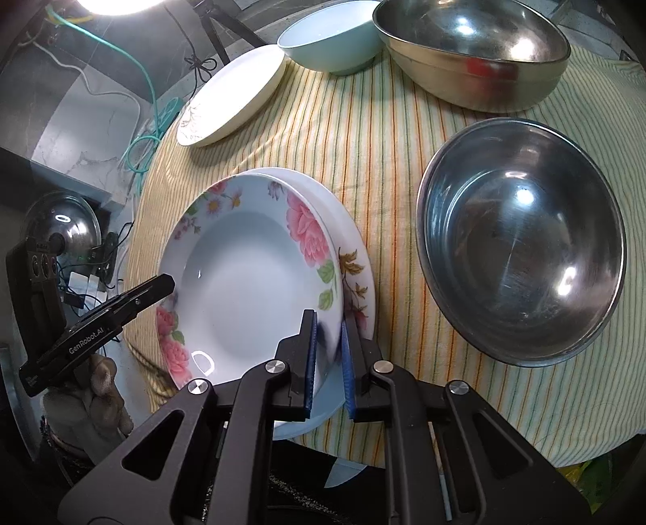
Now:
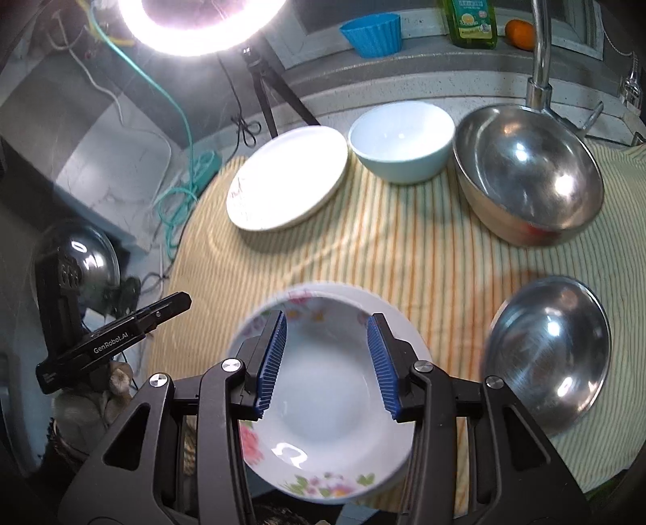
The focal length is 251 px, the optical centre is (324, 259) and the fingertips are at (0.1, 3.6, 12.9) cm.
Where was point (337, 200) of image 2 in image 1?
[276, 103]
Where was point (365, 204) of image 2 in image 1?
[302, 99]
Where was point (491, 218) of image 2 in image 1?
[431, 71]
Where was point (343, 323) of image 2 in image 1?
[259, 204]
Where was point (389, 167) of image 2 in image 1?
[314, 50]
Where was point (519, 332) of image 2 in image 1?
[479, 204]
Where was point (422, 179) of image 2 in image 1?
[359, 64]
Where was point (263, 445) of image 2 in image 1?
[189, 361]
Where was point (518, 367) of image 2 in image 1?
[489, 255]
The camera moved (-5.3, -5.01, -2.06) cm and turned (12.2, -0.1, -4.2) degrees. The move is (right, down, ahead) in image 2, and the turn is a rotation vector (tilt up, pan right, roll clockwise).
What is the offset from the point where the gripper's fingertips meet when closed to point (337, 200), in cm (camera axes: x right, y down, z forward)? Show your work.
In image 1: (276, 103)
Lens distortion: too large to triangulate
Depth: about 26.8 cm
Right of the camera = (x - centre x) * depth / focal length = (337 - 324) * 26.8 / 251 = 1.4 cm
Down from the camera = (y - centre y) * depth / focal length = (200 - 259) * 26.8 / 251 = -6.3 cm
Offset = (right, down, depth) - fingertips = (1.4, -6.3, 26.8) - (0.1, 3.6, 12.9) = (1.3, -9.9, 13.9) cm
Between the fingers? no
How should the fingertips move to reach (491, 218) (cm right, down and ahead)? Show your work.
In image 1: (431, 71)
Lens distortion: too large to triangulate
Depth: about 15.1 cm
Right of the camera: about 12.1 cm
Down from the camera: about -3.0 cm
Offset = (right, down, depth) - fingertips = (12.1, -3.0, 15.1) - (0.1, 3.6, 12.9) = (12.0, -6.6, 2.2) cm
Between the fingers? no
